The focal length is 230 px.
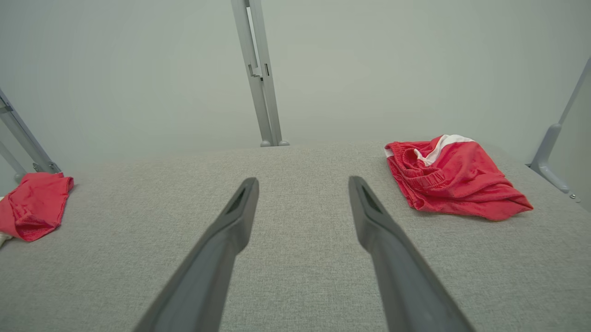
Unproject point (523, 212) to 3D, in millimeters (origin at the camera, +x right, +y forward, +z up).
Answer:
(286, 277, -59)

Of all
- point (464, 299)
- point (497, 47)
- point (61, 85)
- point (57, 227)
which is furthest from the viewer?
point (61, 85)

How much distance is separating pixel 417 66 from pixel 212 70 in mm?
612

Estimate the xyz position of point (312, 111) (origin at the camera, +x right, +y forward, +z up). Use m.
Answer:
(0.055, 0.746, 0.176)

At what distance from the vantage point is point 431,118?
0.72 metres

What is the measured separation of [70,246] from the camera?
31.4cm

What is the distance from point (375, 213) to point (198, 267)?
0.06 metres

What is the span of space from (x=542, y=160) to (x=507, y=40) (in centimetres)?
44.8

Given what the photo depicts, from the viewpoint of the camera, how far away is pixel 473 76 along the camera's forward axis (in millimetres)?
645

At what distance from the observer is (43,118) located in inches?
33.51

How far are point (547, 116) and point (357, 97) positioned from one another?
601 millimetres

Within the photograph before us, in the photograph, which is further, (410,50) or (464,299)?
(410,50)

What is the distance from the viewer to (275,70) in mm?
688

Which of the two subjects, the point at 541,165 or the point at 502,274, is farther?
the point at 541,165

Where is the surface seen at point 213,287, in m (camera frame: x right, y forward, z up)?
(-0.022, 0.061, -0.033)

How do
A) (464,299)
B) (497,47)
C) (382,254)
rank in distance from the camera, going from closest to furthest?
(382,254), (464,299), (497,47)

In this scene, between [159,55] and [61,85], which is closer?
[159,55]

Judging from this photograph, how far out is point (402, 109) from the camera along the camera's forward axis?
28.10 inches

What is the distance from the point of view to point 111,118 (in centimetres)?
83.0

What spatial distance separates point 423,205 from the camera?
282mm

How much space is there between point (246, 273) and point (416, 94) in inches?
27.22

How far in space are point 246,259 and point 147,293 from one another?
0.368 feet

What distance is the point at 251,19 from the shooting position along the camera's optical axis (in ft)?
2.06
